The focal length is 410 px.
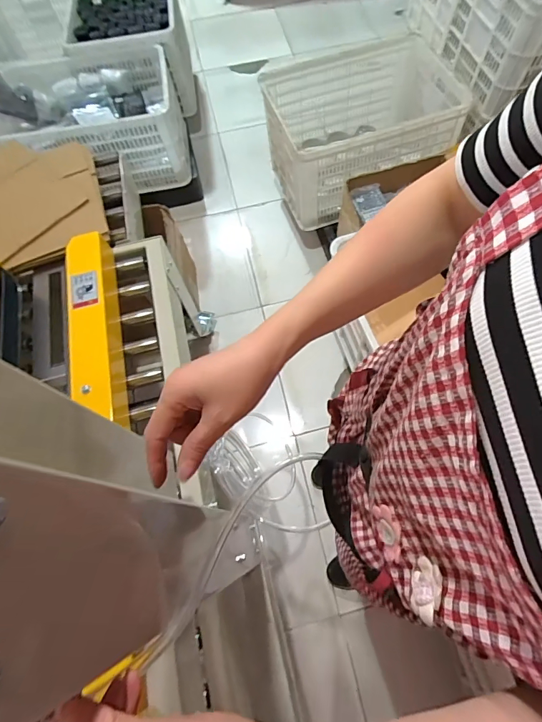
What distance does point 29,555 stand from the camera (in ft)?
1.475

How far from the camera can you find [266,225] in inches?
66.09

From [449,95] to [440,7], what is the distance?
0.440m

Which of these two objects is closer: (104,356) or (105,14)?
(104,356)

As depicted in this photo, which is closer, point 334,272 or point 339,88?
point 334,272

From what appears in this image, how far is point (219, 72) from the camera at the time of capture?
209.3 cm

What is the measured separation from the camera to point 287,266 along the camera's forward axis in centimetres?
158.9

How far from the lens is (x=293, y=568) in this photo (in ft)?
3.874

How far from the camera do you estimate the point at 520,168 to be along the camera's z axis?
0.759 feet

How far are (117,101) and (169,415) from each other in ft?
5.458

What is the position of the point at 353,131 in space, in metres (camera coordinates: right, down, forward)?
(0.346, -0.963, 1.627)

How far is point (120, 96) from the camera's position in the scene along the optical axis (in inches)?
59.90

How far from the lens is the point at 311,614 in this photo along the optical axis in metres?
1.112

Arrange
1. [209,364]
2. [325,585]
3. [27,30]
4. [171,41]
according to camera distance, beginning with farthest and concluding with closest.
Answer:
1. [27,30]
2. [171,41]
3. [325,585]
4. [209,364]

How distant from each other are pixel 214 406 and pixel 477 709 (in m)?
0.234

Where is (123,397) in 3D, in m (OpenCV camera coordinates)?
(-0.301, 0.073, 0.855)

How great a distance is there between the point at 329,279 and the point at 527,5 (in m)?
1.235

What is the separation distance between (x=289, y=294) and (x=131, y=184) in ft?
2.475

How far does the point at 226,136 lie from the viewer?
190.2cm

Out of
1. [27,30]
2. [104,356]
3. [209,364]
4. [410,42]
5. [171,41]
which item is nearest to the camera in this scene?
[209,364]

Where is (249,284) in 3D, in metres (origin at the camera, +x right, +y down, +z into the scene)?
(-0.083, -0.297, 1.557)

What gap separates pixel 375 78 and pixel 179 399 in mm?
1670

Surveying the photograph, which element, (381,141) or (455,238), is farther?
(381,141)
